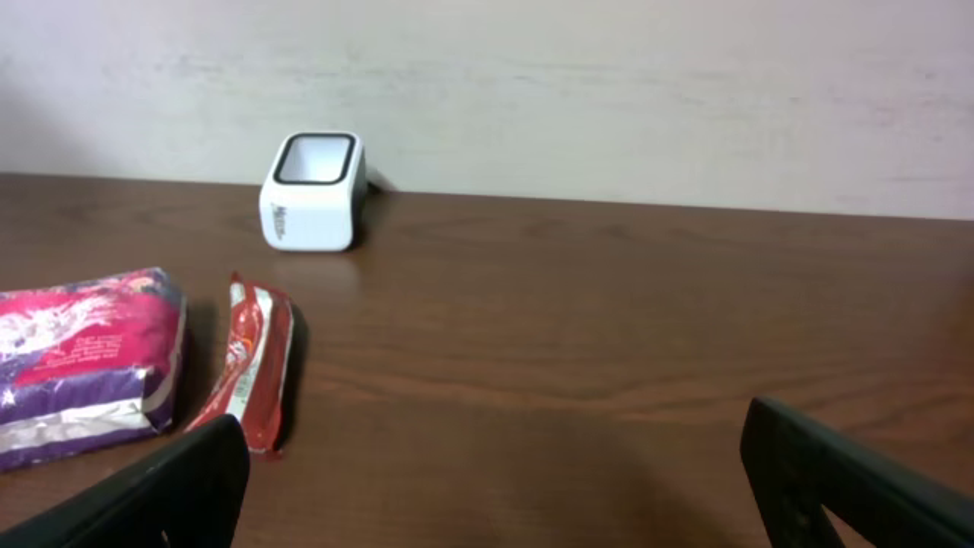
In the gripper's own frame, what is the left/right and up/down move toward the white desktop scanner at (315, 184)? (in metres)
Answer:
The gripper should go 0.162 m left and 0.048 m down.
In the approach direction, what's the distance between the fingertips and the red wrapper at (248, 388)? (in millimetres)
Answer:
Something like 159 mm.
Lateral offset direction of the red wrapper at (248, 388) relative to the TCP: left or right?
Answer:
Left for the red wrapper at (248, 388).
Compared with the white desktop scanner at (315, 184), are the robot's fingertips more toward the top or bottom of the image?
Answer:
The robot's fingertips are nearer the bottom of the image than the white desktop scanner at (315, 184).
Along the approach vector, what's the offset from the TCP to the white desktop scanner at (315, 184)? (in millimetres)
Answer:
About 389 mm.
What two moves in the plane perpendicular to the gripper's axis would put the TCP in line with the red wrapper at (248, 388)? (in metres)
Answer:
The in-plane displacement from the gripper axis to the red wrapper at (248, 388) amounts to 0.137 m left and 0.109 m down.
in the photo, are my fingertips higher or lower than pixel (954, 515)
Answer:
The fingertips are higher in the photo.
